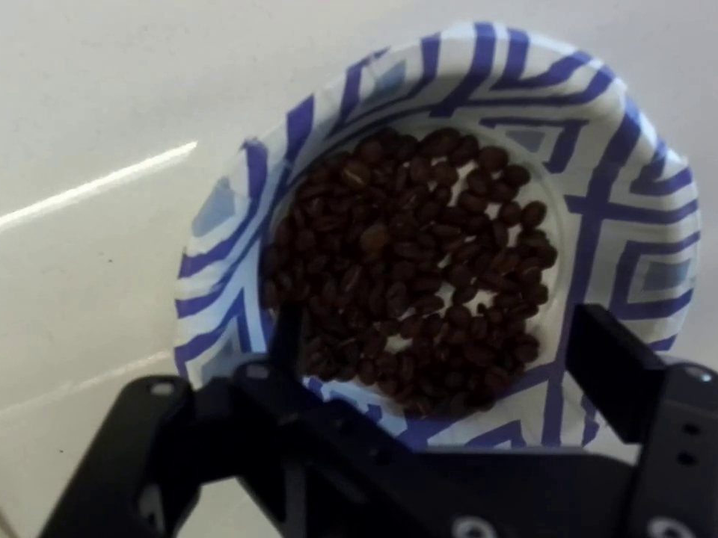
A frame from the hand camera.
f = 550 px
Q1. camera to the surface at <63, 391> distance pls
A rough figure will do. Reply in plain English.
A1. The estimated depth of the surface at <63, 391> from the camera is 19 cm.

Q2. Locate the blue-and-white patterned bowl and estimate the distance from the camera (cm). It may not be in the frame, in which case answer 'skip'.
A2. <644, 246>, 17 cm

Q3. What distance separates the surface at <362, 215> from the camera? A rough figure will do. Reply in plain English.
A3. The photo places the surface at <362, 215> at a depth of 17 cm.

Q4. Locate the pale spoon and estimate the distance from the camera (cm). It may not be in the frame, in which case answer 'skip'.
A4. skip

